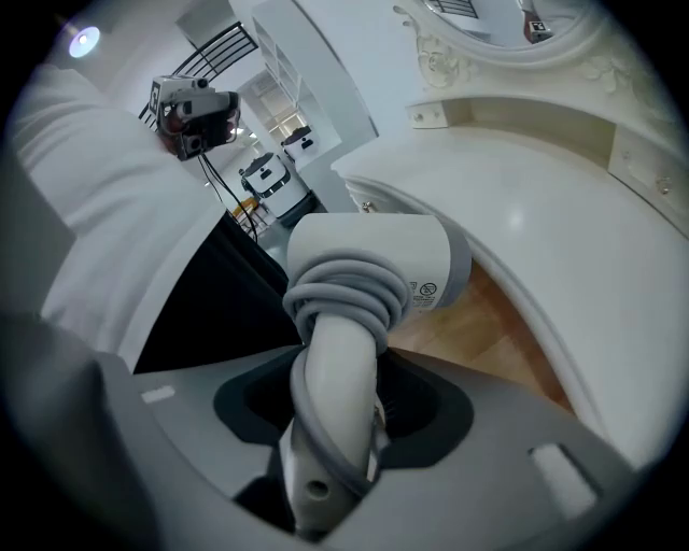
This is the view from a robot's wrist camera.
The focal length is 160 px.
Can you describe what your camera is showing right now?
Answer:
A white hair dryer with a grey cord wrapped around it is right in front of me, next to a cream dressing table with carved trim and a mirror. On the left there's a large white padded shape with a small camera-like device near it. Further back I can see white and black machines and a dark railing.
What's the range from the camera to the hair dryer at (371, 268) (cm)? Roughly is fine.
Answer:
8 centimetres
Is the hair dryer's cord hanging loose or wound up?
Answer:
It's wound up, with several loops wrapped around the hair dryer.
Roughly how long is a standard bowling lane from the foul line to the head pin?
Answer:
It's 60 feet, or about 18 metres.
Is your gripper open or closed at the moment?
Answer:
I can't tell for sure, but it looks closed around the handle of the hair dryer.
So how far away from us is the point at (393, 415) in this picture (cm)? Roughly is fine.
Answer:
7 centimetres
